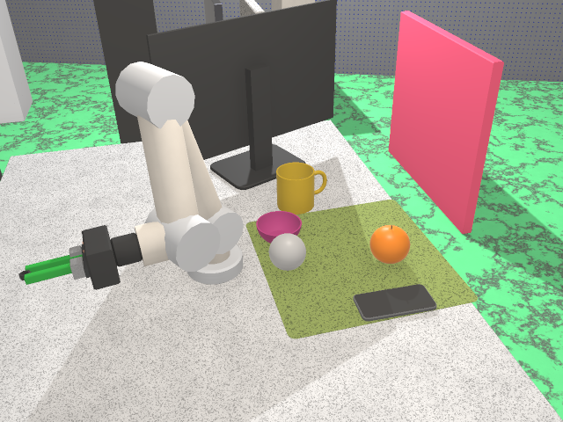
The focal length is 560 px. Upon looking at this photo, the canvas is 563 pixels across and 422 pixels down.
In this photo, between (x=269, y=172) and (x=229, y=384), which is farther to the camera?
(x=269, y=172)

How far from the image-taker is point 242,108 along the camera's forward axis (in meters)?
1.389

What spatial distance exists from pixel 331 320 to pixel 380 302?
0.100 m

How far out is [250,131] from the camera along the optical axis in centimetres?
142.2

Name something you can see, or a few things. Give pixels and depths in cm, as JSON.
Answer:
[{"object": "ball", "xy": [287, 251], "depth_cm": 108.1}, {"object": "monitor", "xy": [253, 83], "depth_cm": 134.6}, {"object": "phone", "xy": [394, 302], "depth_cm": 102.7}, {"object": "bowl", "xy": [278, 224], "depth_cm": 124.5}]

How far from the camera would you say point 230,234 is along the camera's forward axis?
1064mm

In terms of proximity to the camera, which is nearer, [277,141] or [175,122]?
[175,122]

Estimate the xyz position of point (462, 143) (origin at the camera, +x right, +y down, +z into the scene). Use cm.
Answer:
(76.3, -28.4, 236.5)

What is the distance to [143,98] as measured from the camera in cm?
83.2

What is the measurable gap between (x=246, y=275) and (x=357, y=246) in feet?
0.817

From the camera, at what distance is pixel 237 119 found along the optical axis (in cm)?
139.5

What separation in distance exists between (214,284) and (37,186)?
0.645 meters

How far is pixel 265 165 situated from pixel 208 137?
0.186 meters

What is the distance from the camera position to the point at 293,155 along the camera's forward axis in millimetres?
1542

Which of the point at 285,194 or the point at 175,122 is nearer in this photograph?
the point at 175,122

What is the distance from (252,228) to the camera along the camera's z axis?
1259 millimetres

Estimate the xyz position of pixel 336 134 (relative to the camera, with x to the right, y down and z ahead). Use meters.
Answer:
(0.165, -0.231, 1.677)

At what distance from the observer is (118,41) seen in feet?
6.963
